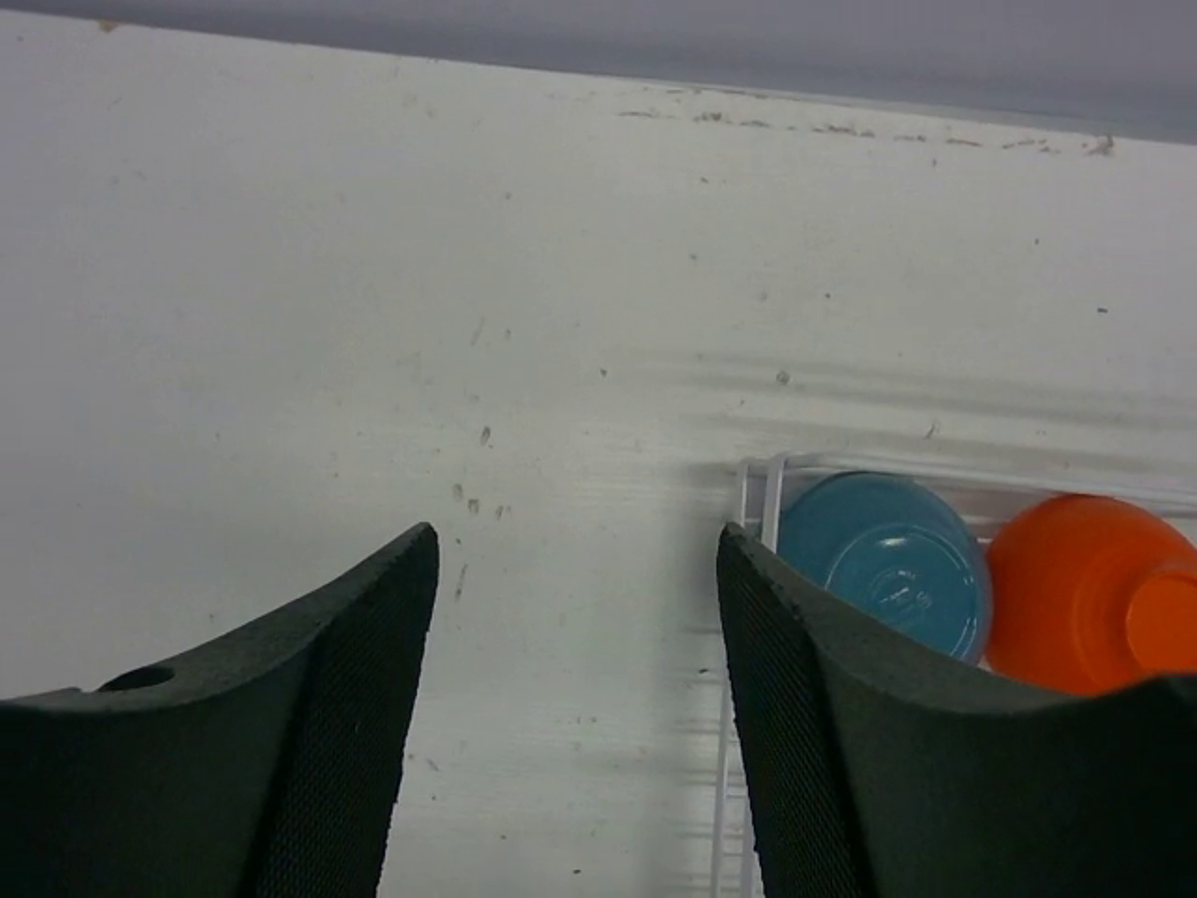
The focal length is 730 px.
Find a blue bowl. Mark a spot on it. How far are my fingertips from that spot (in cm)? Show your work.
Where the fingertips would meet: at (570, 575), depth ≈ 14.8 cm
Blue bowl: at (889, 562), depth ≈ 30.7 cm
Forward = object depth − fingertip depth = 30.7 − 14.8 = 15.9 cm
Right of the fingertips ≈ 12.6 cm
Down from the fingertips ≈ 2.1 cm
Straight-line distance = √(forward² + right² + down²) = √(15.9² + 12.6² + 2.1²) = 20.4 cm
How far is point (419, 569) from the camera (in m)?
0.140
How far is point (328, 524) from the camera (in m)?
0.378
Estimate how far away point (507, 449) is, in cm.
38.7
